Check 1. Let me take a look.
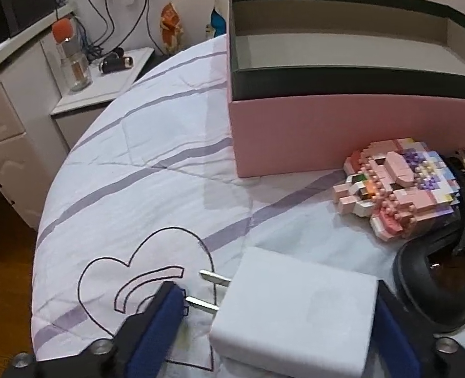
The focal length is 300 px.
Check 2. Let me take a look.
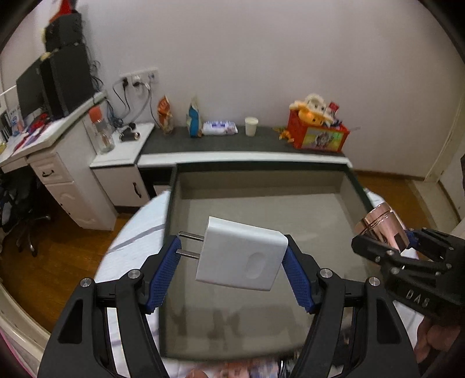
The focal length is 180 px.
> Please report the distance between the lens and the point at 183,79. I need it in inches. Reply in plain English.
The camera depth at the point at 183,79 is 32.9 inches.
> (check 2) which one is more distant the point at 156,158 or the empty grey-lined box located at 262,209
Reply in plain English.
Out of the point at 156,158 and the empty grey-lined box located at 262,209, the one further from the camera is the point at 156,158.
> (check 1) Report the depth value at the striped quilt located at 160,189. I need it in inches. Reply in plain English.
Looking through the camera, the striped quilt located at 160,189 is about 6.1 inches away.
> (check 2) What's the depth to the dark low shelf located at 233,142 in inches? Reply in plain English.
The camera depth at the dark low shelf located at 233,142 is 36.6 inches.
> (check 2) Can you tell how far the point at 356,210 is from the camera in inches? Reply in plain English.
The camera depth at the point at 356,210 is 9.2 inches.
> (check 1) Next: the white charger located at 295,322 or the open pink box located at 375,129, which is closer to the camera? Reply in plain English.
Of the white charger located at 295,322 and the open pink box located at 375,129, the one in front from the camera's view is the white charger.
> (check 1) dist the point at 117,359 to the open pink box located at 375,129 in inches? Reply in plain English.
The segment joining the point at 117,359 and the open pink box located at 375,129 has a length of 5.7 inches.
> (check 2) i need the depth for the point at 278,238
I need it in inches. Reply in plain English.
As far as I can tell, the point at 278,238 is 3.8 inches from the camera.
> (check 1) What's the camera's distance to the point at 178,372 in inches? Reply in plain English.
Looking through the camera, the point at 178,372 is about 3.7 inches away.
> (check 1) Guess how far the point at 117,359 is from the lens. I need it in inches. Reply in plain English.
The picture puts the point at 117,359 at a depth of 2.7 inches.
